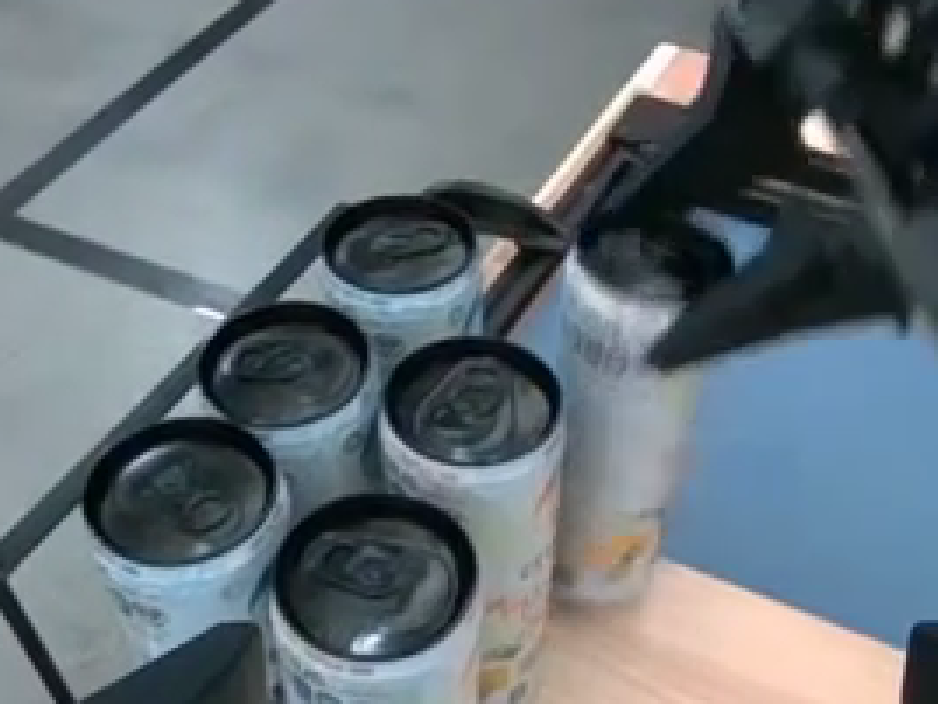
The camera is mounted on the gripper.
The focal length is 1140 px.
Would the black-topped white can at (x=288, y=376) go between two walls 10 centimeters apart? Yes
